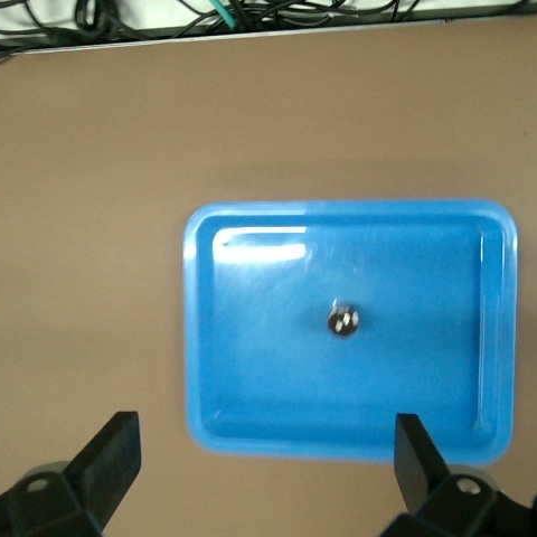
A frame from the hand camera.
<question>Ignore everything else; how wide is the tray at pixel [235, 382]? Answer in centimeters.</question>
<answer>approximately 33.6 cm</answer>
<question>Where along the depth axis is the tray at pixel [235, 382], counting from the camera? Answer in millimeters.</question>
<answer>approximately 481 mm</answer>
